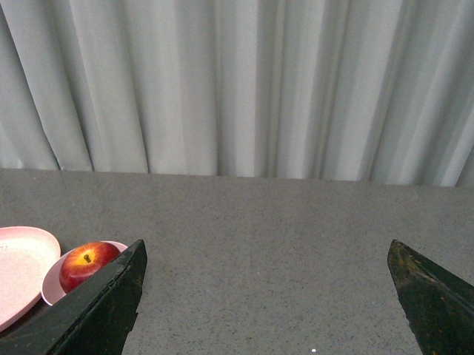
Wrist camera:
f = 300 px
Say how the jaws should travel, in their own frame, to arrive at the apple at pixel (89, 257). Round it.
The gripper should go 8 in to the left, 8 in down and 8 in forward.

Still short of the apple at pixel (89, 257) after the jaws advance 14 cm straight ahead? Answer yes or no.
Yes

